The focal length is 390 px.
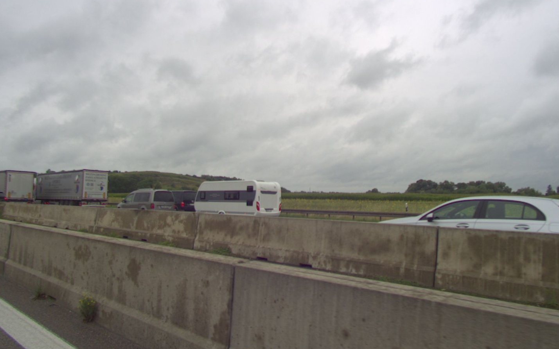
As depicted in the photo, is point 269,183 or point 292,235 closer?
point 292,235

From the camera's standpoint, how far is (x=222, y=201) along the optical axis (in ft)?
81.8

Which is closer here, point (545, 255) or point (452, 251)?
point (545, 255)

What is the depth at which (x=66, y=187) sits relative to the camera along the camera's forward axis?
41.1 meters

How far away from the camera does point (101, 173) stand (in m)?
39.1

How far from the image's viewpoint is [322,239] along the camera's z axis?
23.5ft

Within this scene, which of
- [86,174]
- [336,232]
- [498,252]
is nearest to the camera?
[498,252]

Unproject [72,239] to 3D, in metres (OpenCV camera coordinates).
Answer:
(-6.62, 2.02, 12.46)

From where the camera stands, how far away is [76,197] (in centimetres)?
3911

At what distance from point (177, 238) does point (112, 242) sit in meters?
2.61

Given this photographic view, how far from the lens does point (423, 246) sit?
5950mm

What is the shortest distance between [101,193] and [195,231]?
3313cm

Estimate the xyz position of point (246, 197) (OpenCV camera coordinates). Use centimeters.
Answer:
(-219, 151, 2604)

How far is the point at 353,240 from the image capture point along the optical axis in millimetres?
6801

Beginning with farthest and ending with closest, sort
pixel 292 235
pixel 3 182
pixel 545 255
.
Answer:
pixel 3 182, pixel 292 235, pixel 545 255

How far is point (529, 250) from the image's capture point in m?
4.99

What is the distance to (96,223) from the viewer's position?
1376 cm

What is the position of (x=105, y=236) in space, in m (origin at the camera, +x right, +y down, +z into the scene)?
(-5.68, 1.99, 12.77)

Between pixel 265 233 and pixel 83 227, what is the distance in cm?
919

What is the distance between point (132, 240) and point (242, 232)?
4.73m

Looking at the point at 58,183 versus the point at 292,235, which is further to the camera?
the point at 58,183

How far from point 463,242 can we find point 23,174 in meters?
45.8

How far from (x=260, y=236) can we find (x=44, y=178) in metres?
46.1
